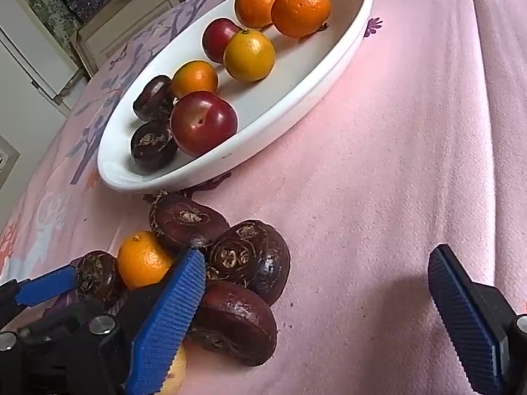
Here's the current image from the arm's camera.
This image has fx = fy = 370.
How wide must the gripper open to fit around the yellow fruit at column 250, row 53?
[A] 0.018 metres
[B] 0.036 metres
B
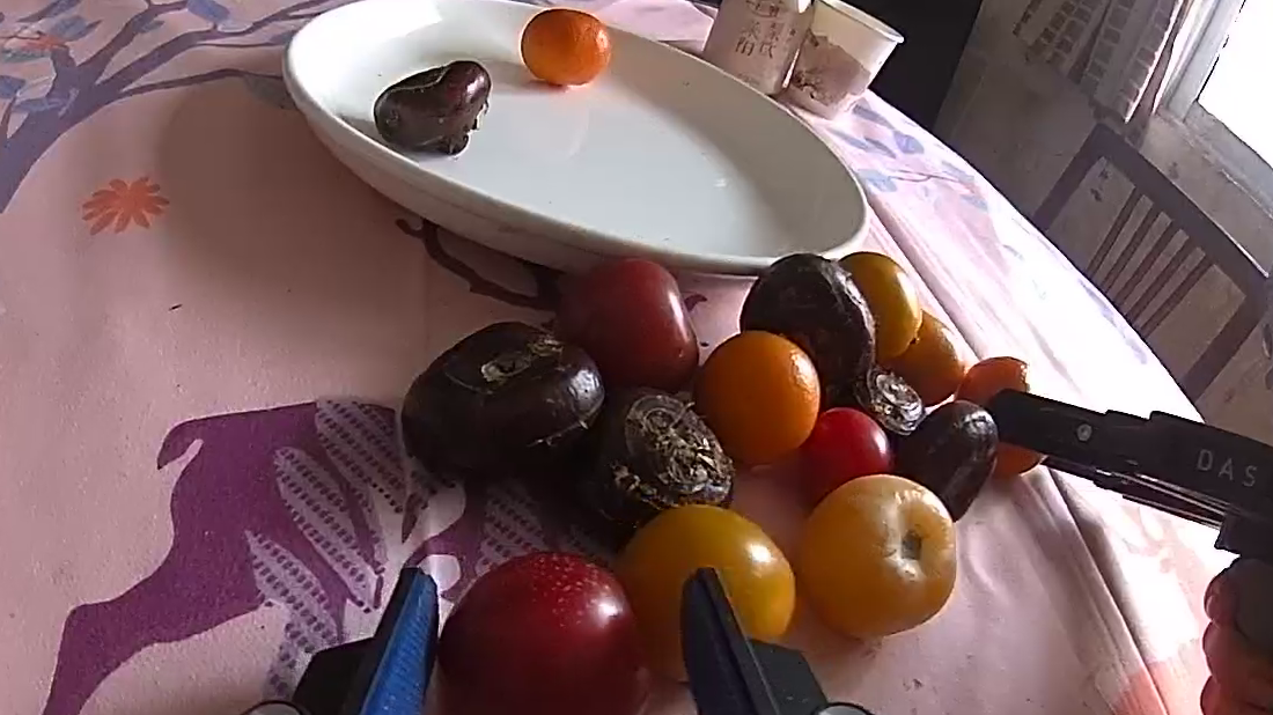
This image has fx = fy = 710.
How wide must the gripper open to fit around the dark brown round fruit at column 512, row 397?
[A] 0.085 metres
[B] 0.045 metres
B
